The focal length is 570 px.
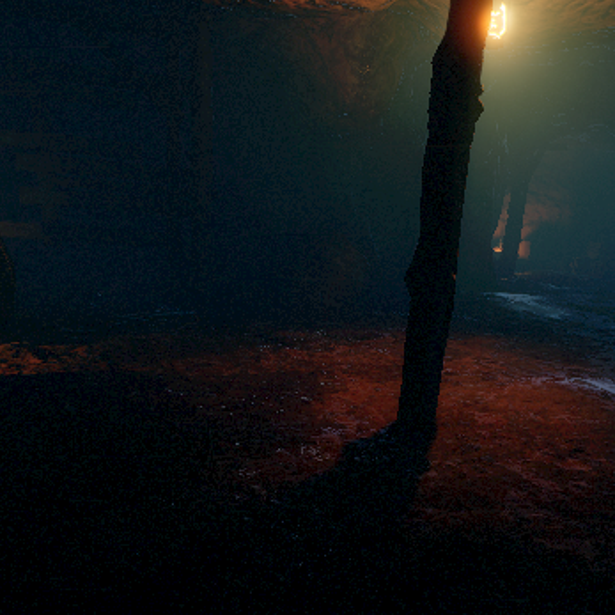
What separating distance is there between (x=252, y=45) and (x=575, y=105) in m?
7.95

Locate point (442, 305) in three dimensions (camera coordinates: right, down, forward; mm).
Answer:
(1198, 9, 4973)

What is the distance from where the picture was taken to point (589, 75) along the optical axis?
13.2 meters

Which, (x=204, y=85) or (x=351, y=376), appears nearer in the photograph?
(x=351, y=376)

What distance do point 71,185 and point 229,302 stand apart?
3002mm

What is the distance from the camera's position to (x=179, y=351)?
24.1 feet

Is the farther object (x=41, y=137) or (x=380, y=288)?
(x=380, y=288)

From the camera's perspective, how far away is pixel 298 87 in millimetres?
10791

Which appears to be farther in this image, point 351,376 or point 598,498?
point 351,376

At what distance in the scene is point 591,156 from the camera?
21805 millimetres

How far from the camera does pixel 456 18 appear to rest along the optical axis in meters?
4.66

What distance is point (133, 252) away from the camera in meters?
11.2

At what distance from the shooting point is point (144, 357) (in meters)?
7.02

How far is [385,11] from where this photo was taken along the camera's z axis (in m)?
9.92

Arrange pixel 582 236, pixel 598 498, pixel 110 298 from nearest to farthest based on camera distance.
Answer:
pixel 598 498, pixel 110 298, pixel 582 236

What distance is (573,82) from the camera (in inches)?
528

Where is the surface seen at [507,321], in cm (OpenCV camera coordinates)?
(394, 32, 1090)

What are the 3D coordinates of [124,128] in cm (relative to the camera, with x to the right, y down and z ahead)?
(-327, -314, 1147)

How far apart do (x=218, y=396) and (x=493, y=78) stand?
34.7 ft

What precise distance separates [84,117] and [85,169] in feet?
6.50

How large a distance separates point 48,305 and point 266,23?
5610mm

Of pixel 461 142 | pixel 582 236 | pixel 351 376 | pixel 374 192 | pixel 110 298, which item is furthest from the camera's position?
pixel 582 236

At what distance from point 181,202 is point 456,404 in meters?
6.16
